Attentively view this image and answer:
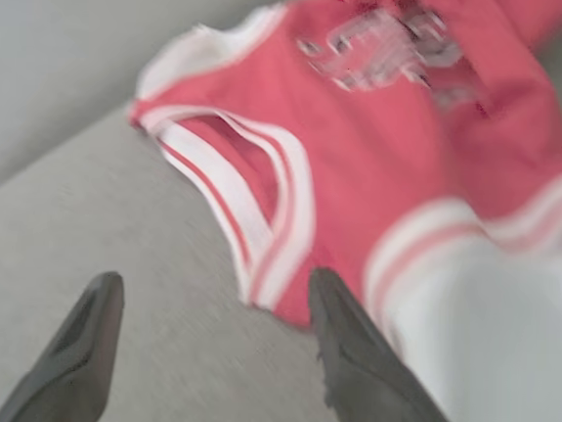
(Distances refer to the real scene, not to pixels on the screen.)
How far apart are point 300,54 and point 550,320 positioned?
0.205m

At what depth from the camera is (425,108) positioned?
8.01 inches

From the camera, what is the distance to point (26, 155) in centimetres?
52.5

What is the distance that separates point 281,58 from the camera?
0.298 meters

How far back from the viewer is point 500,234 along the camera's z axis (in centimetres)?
18.5

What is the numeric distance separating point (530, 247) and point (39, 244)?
0.253 metres

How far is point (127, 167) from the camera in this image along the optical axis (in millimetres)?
308

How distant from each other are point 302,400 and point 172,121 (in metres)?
0.181

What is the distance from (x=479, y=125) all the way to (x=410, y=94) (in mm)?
34

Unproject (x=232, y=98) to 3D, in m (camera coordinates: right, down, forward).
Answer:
(-0.030, -0.069, 0.296)

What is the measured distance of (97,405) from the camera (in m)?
0.079

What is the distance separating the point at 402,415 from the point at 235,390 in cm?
11.7

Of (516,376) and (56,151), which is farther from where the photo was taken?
(56,151)

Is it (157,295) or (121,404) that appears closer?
(121,404)

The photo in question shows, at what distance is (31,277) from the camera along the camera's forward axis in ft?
0.833

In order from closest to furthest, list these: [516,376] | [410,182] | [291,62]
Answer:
[516,376], [410,182], [291,62]

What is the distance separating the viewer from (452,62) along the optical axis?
265 millimetres

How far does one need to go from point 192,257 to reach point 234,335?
0.052 metres

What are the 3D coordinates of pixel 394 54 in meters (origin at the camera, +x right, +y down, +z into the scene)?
(0.060, -0.084, 0.274)

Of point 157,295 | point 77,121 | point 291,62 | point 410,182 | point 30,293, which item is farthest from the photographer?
point 77,121

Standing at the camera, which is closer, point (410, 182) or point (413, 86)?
point (410, 182)

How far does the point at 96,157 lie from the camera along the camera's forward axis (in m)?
0.336

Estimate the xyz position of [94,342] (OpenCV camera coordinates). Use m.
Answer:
(-0.033, 0.023, 0.080)
